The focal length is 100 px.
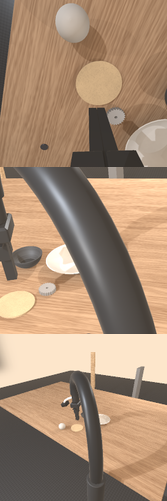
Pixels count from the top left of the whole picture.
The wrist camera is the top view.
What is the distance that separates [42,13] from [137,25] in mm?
166

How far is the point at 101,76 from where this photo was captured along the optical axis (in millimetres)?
194

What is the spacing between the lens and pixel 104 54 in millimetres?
185

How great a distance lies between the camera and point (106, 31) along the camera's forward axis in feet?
0.569

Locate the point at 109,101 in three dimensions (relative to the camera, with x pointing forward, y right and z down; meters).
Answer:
(0.210, 0.057, 0.041)

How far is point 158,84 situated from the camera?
19.9 cm

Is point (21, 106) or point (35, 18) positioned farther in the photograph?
point (21, 106)

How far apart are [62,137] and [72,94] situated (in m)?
0.120

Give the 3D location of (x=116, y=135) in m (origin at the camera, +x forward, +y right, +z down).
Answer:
(0.242, 0.085, 0.131)

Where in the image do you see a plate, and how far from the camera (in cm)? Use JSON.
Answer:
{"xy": [161, 142], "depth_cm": 24.0}

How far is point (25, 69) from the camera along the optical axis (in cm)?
20.0

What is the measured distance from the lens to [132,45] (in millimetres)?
179

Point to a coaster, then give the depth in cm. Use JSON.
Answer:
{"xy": [98, 82], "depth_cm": 19.8}

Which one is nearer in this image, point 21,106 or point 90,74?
point 90,74

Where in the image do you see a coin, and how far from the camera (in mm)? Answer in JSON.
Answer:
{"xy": [44, 146], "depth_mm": 256}

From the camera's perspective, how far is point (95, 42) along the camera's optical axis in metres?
0.180

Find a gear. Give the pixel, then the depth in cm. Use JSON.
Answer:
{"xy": [117, 116], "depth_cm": 21.5}

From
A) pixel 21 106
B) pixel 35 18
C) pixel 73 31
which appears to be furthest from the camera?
pixel 21 106

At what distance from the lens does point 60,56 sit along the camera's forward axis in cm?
19.0

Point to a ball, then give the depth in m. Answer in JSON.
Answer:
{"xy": [72, 22], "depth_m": 0.127}

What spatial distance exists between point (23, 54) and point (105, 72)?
159 millimetres

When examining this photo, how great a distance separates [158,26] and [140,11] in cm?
4.4
